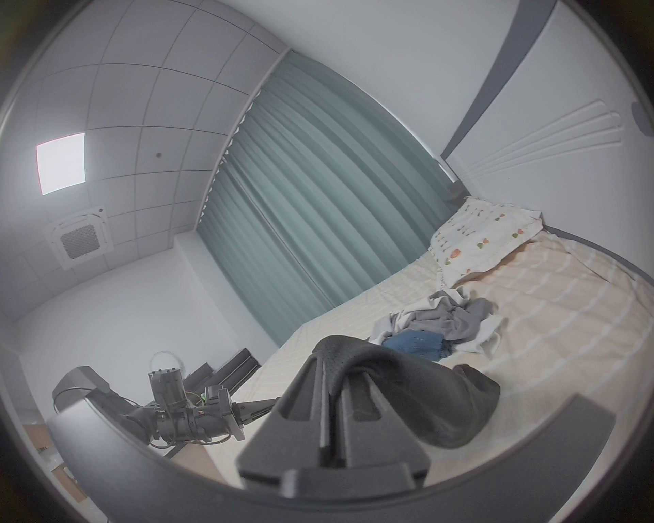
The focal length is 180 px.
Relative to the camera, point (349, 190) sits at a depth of 1.55 m.
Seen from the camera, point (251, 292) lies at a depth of 2.72 m.
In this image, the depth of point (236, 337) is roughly 2.60 m.
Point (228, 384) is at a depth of 2.07 m.
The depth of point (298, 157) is 1.64 m.
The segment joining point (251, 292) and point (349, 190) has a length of 2.18 m.
